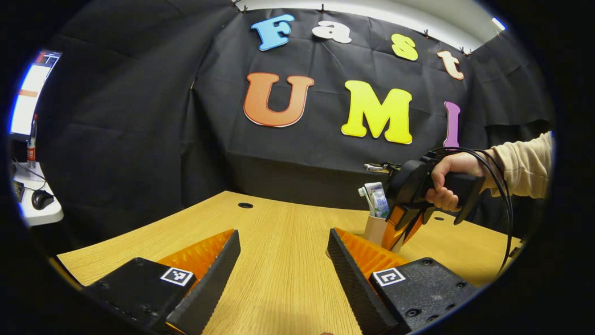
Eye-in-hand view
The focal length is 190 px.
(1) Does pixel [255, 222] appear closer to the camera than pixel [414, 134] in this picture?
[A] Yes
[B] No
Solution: A
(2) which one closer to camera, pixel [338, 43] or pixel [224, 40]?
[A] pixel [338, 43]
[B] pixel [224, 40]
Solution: B
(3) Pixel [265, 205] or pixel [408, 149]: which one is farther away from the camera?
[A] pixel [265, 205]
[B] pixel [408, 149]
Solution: B
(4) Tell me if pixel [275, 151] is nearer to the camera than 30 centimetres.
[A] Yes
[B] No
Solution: B
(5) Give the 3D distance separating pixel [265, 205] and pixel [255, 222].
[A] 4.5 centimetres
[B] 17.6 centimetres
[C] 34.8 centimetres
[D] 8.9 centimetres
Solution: B
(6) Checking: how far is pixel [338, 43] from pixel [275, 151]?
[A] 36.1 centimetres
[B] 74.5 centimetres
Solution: B
